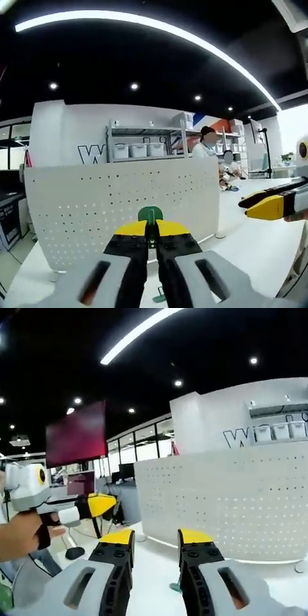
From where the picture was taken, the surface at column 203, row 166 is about 20.0 inches away.
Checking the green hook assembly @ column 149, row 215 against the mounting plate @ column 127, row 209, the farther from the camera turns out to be the mounting plate.
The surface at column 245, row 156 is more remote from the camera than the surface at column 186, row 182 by 143.3 inches.
